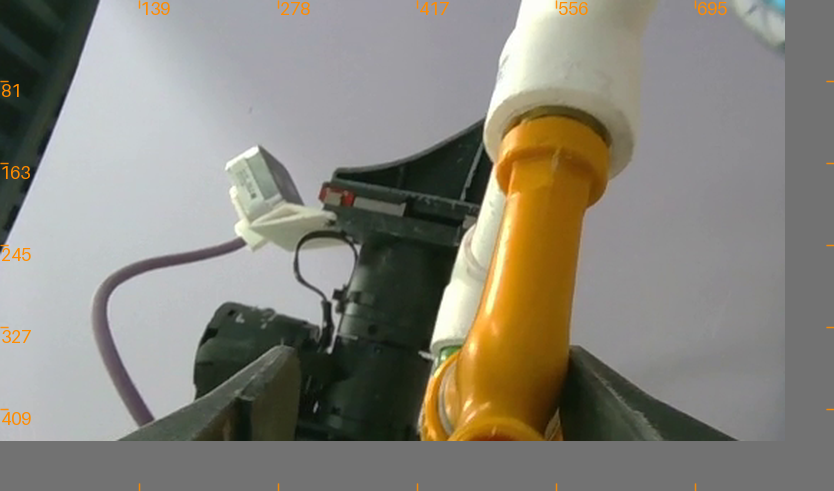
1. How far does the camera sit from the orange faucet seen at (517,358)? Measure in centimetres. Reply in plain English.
Roughly 12.1 centimetres.
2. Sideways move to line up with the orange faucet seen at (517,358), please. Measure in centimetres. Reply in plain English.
About 1.8 centimetres to the right.
